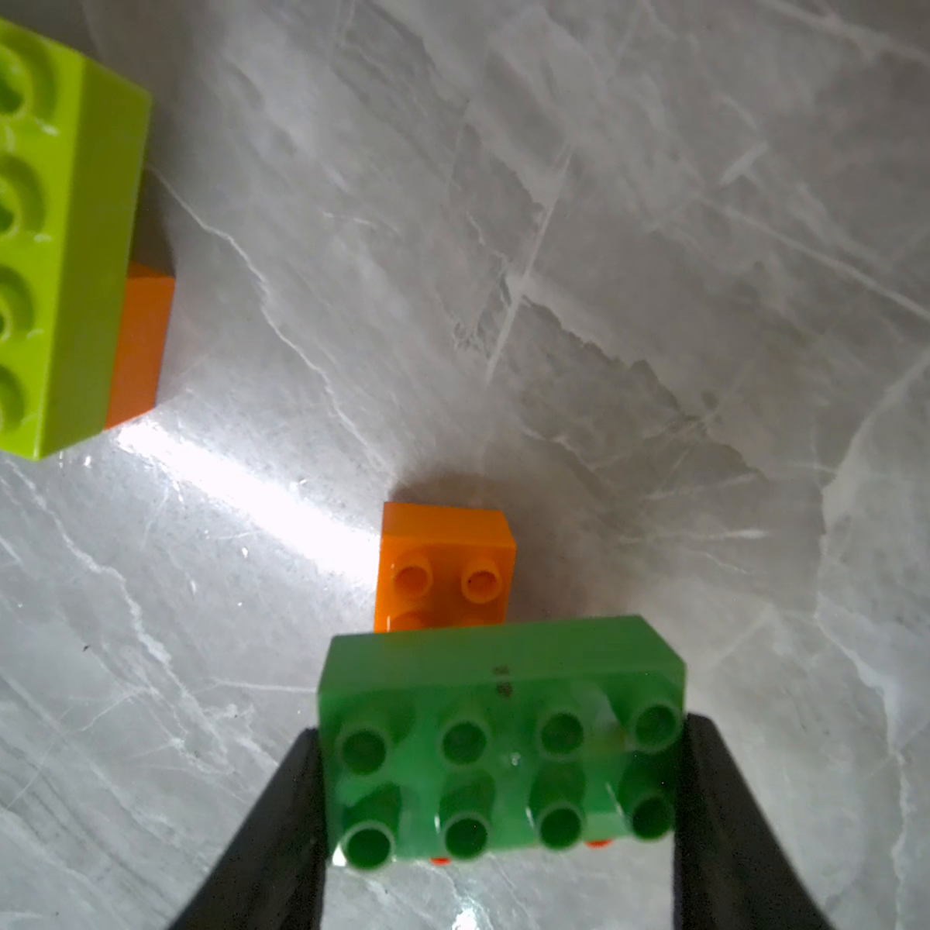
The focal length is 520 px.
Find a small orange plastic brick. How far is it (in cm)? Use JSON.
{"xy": [446, 547], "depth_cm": 11.8}
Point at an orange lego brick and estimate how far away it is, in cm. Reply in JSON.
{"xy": [151, 288], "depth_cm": 11.4}
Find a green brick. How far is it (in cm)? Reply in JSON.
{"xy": [497, 738], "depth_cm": 8.7}
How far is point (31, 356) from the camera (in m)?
0.09
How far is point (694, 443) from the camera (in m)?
0.13
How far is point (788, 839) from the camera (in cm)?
17.7
